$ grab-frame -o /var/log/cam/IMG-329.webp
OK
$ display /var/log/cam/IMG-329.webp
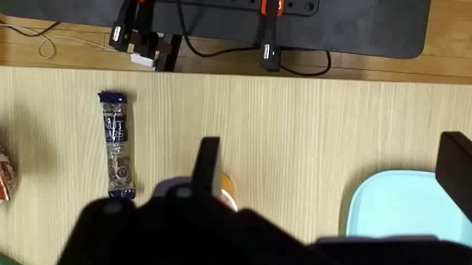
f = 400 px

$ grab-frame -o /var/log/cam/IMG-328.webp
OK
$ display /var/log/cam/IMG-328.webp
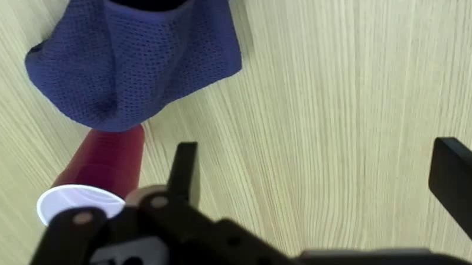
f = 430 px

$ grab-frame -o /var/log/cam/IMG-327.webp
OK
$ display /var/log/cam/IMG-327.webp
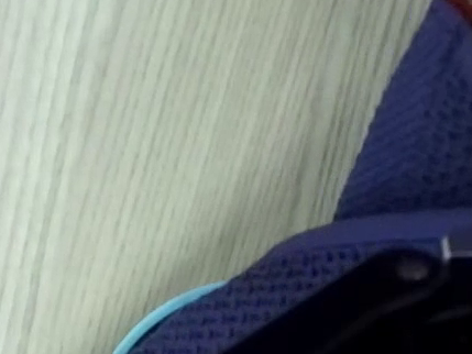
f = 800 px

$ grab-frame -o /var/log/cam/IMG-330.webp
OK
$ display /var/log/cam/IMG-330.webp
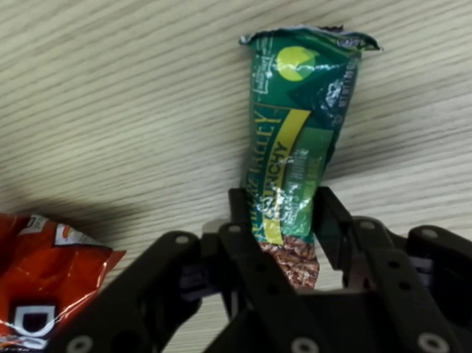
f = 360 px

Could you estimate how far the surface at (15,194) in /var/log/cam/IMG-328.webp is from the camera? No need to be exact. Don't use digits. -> five hundred eighty-three millimetres
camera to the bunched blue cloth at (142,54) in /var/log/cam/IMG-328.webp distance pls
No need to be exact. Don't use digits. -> three hundred nineteen millimetres
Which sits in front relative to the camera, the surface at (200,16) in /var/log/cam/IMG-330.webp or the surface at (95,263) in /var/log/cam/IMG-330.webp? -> the surface at (200,16) in /var/log/cam/IMG-330.webp
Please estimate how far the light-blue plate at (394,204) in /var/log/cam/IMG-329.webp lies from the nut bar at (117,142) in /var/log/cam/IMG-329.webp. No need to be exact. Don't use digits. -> four hundred twenty millimetres
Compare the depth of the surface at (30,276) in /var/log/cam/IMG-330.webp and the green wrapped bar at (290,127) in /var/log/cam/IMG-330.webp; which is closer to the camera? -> the green wrapped bar at (290,127) in /var/log/cam/IMG-330.webp
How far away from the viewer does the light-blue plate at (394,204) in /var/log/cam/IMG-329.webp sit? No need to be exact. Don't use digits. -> six hundred one millimetres
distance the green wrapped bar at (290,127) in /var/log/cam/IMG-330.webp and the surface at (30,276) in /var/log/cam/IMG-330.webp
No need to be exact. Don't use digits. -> one hundred fifty-three millimetres
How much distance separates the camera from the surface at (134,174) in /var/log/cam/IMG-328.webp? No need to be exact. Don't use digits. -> four hundred thirty-eight millimetres
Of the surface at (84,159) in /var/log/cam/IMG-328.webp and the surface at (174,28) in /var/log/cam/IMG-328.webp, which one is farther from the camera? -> the surface at (84,159) in /var/log/cam/IMG-328.webp
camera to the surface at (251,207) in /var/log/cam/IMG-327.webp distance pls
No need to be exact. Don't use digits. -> two hundred eighty-three millimetres
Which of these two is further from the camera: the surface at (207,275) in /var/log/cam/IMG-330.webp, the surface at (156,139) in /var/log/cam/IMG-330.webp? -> the surface at (156,139) in /var/log/cam/IMG-330.webp
